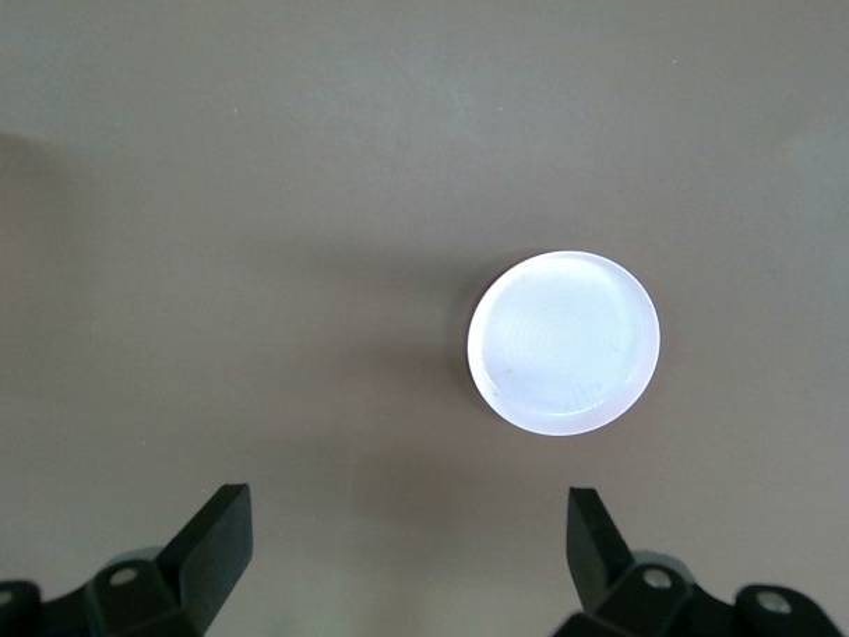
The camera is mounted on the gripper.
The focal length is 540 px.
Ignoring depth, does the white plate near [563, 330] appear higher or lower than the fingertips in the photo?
higher

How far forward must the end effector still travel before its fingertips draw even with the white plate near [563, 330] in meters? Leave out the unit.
0.372

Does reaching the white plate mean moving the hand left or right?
right

